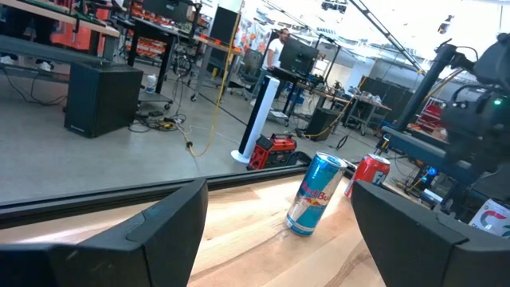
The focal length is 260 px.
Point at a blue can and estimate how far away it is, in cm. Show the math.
Position in the image: (314, 194)
Edges: (294, 233), (333, 156)
Apparent size = √((333 − 294)² + (233 − 156)²) = 86 px
Physical size ≈ 13.7 cm
Distance = focal length × physical size ÷ apparent size = 260 × 13.7 ÷ 86 = 41.4 cm
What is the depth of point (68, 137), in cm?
191.9
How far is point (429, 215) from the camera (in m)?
0.073
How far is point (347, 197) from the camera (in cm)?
63.3
